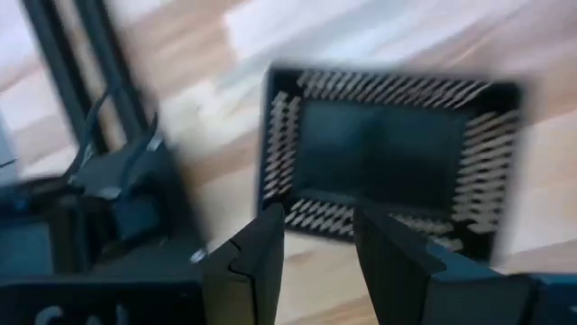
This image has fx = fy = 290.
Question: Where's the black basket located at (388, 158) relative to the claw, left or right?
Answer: Right.

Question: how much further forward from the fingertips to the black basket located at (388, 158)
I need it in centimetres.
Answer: 12 cm.

